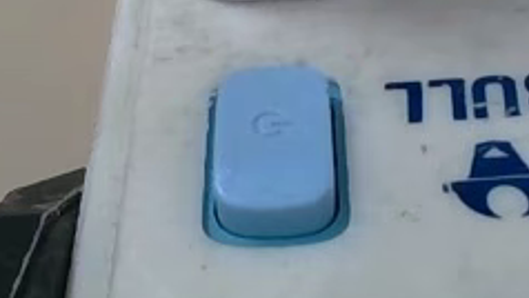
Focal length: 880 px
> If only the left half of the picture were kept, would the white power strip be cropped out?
yes
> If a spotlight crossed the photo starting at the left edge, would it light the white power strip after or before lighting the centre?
after
